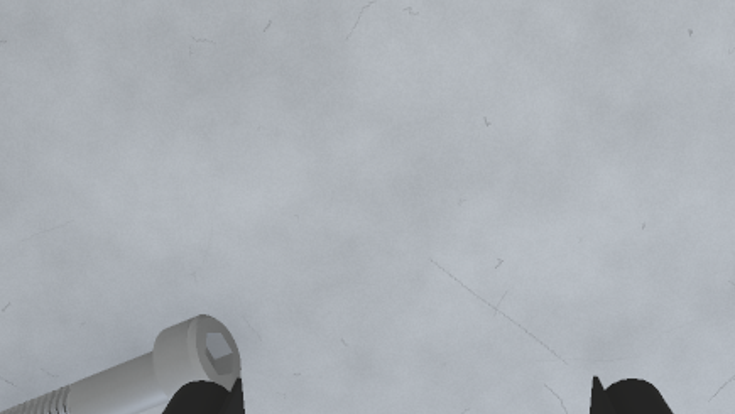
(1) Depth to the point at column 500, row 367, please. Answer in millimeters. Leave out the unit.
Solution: 237
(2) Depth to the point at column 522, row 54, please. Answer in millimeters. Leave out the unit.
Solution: 203
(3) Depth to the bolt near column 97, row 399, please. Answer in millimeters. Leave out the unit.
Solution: 233
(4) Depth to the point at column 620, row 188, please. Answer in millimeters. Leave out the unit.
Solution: 211
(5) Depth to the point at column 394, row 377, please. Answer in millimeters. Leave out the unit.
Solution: 244
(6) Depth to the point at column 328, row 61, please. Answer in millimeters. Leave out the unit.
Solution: 212
